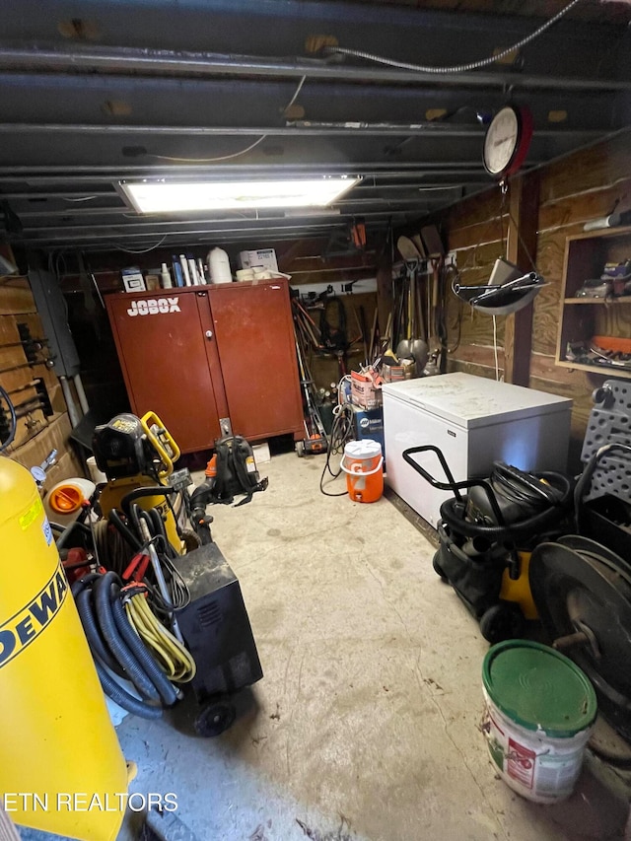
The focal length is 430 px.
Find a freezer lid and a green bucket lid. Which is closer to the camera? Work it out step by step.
Freezer lid: pixel (472, 398), depth ≈ 193.0 cm
Green bucket lid: pixel (538, 688), depth ≈ 106.9 cm
Depths: 106.9 < 193.0
Closer: green bucket lid
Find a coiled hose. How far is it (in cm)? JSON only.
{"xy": [120, 648], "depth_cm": 110.3}
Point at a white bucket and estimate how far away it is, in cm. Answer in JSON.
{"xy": [537, 719], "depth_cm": 101.0}
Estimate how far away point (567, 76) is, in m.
1.247
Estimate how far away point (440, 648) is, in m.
1.478
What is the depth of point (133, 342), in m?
2.751
